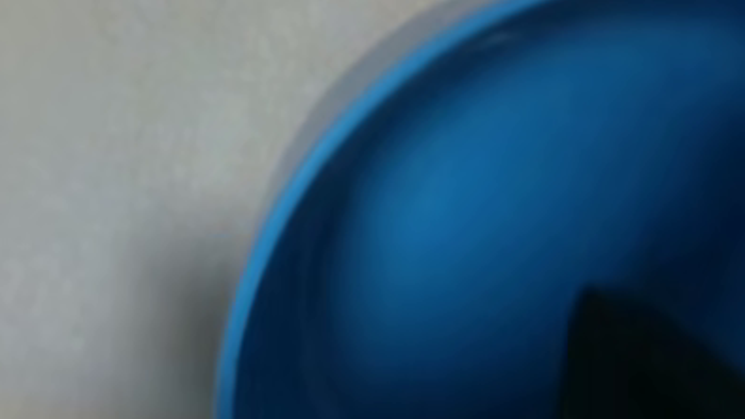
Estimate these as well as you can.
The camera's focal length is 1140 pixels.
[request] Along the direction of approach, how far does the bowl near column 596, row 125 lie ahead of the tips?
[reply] 7.4 centimeters
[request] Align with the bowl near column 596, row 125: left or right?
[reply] right
